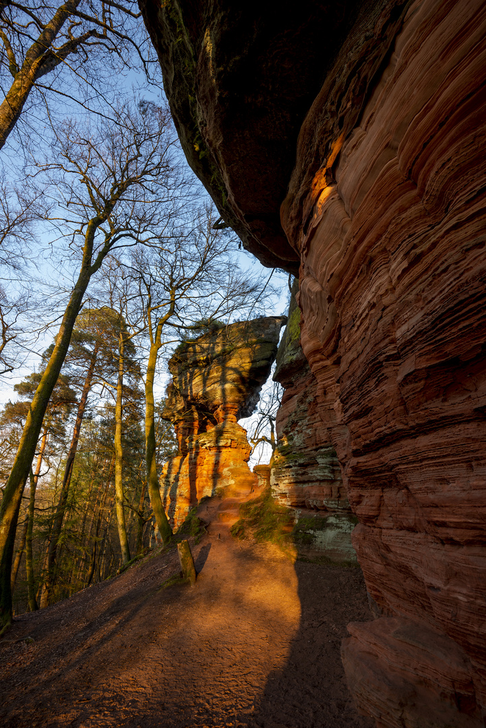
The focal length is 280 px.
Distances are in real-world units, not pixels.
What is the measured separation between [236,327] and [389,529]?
52.6ft

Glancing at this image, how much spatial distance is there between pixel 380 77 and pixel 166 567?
11.1m

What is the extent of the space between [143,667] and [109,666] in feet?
1.98

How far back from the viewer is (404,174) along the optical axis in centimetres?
260

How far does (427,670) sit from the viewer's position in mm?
2082

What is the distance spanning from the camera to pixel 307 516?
7.51 meters

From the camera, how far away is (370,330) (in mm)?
3117

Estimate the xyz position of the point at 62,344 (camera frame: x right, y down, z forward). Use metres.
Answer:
(-5.24, -0.58, 8.16)

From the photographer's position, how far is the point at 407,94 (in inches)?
95.0

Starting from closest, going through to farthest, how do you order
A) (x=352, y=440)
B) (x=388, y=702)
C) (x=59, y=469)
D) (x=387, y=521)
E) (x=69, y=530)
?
(x=388, y=702) < (x=387, y=521) < (x=352, y=440) < (x=69, y=530) < (x=59, y=469)

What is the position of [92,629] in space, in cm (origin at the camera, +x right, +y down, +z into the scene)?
(-308, 542, 573)

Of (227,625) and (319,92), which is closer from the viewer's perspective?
(319,92)

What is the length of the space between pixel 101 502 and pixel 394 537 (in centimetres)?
2172

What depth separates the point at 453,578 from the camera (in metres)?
2.10

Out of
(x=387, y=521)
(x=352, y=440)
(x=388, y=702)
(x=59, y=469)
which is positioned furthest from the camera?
(x=59, y=469)

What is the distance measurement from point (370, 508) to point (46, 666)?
19.3ft

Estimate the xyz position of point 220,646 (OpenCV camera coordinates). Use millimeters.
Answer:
(-338, 4288, 4273)

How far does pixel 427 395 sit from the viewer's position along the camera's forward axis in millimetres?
2430

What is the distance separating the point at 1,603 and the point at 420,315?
9.58 metres

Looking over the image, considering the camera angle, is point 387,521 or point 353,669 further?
point 387,521

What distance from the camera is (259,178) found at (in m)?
5.55

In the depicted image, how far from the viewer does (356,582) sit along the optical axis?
5.57 metres

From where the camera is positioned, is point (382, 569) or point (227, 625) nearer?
point (382, 569)
